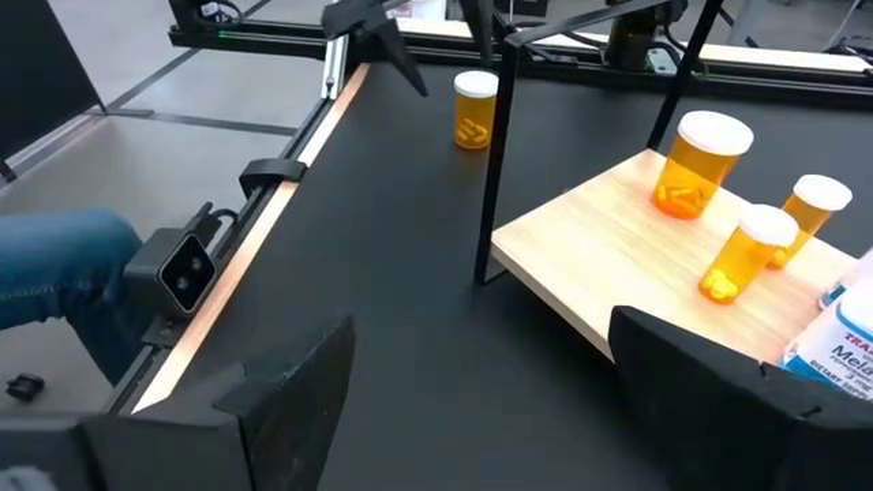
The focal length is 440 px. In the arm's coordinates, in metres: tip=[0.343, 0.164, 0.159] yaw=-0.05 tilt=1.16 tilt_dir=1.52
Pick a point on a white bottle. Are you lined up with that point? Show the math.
White bottle: at (843, 334)
Spot straight below the gripper: below the image
Gap right in the image ≈ 0.176 m
Gap up in the image ≈ 0.052 m
Image right, in the arm's axes = (cos(yaw), sin(yaw)) = (cos(-0.05), sin(-0.05)) = (0.999, -0.050)
Image up, in the arm's axes = (-sin(yaw), cos(yaw)) = (0.050, 0.999)
Move = gap right · image right + gap up · image up = 0.176 · (0.999, -0.050) + 0.052 · (0.050, 0.999) = (0.178, 0.043) m
Target = tip + move = (0.343, 0.164) + (0.178, 0.043) = (0.521, 0.207) m
Distance to move = √(0.178² + 0.043²) = 0.183 m
Lined up (within 0.02 m)? 0.183 ≥ 0.02, so no
